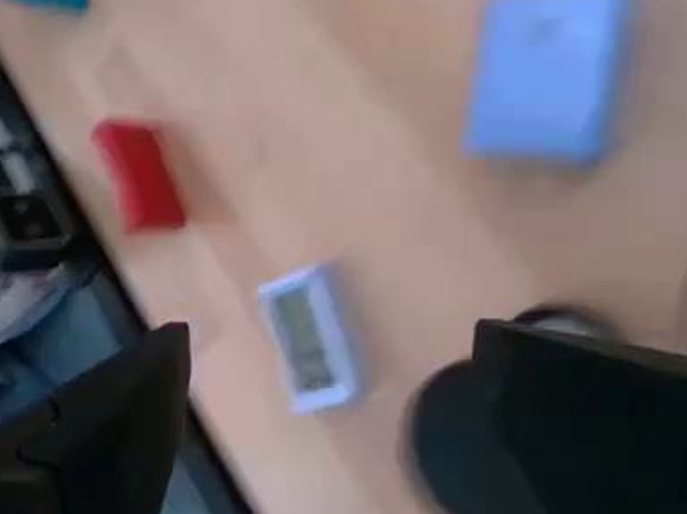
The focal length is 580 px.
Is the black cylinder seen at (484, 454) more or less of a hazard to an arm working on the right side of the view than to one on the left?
more

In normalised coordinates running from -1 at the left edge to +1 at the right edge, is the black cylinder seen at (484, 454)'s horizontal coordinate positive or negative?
positive

